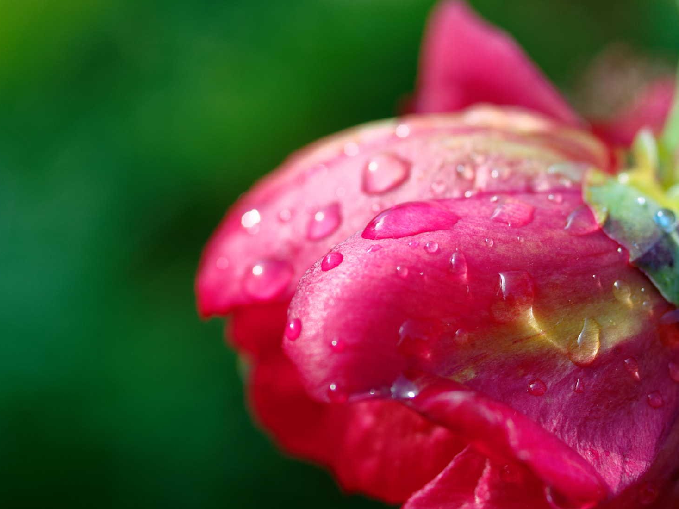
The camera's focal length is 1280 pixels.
Q: Report the depth value at the flower petal at (378, 186).
A: About 11.0 centimeters.
Q: For this image, determine the depth of the small water bead at (409, 221).
A: The small water bead at (409, 221) sits about 10.2 centimeters away.
Q: From this vantage point, how far off is the green sepal at (639, 231)?
A: Estimated at 11.1 centimeters.
Q: Is the spot at pixel (646, 334) less than 30 centimeters from the camera?
A: yep
Q: Would the spot at pixel (384, 242) be more than 5 centimeters from the camera in this shot?
A: yep
